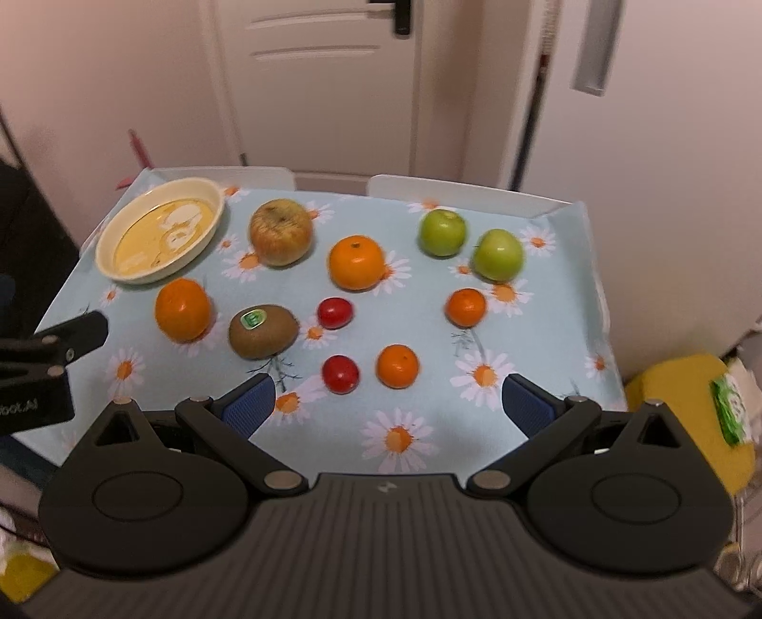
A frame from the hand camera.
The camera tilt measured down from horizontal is 54 degrees.
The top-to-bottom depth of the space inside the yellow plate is 2.9 cm.
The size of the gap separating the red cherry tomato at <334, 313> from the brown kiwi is 2.0 cm.
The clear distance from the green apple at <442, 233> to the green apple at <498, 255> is 1.7 cm.
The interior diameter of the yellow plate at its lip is 19.0 cm.
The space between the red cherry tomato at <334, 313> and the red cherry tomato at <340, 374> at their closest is 3.8 cm.
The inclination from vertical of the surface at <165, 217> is 88 degrees.
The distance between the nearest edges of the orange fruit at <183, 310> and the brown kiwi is 3.6 cm.
